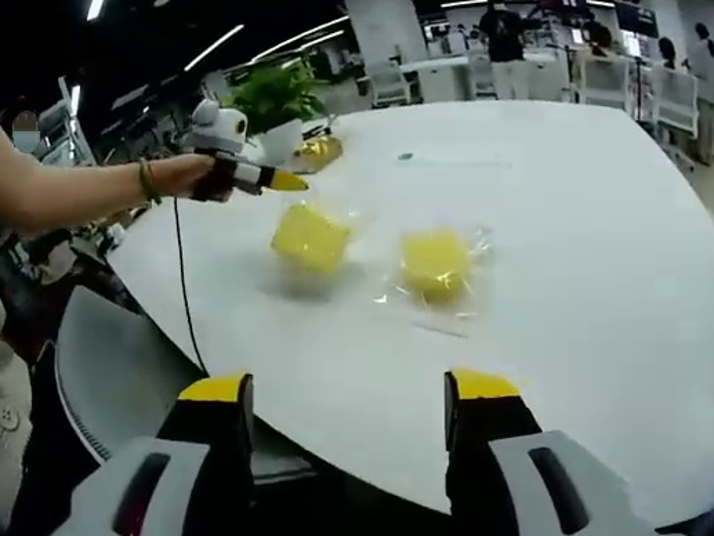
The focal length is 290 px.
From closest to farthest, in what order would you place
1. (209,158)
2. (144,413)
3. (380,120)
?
(144,413) < (209,158) < (380,120)

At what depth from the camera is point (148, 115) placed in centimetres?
394.2

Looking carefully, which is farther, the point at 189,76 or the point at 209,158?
the point at 189,76

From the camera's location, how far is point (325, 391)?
0.28 m

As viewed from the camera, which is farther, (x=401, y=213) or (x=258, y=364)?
(x=401, y=213)

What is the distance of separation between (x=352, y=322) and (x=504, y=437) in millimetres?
273

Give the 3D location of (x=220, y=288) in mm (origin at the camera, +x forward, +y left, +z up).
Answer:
(470, 238, -38)

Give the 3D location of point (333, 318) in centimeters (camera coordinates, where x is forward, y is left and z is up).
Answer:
(34.7, 2.8, -6.1)

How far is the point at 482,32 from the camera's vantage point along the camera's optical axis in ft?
6.27

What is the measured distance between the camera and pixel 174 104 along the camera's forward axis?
4099mm

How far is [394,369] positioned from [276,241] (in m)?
0.24

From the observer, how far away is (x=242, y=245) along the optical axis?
1.849 feet

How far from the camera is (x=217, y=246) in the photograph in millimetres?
594

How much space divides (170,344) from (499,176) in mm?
669

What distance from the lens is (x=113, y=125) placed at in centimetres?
363.0

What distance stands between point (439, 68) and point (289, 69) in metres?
2.60

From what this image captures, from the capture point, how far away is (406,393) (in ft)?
0.82

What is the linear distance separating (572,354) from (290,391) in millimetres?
286

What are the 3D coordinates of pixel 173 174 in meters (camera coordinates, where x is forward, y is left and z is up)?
(0.333, 0.256, 0.127)

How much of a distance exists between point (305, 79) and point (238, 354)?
2.768ft

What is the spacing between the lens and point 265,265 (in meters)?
0.48

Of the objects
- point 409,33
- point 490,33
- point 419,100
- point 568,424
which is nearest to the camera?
point 568,424

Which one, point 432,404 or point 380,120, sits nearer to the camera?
point 432,404
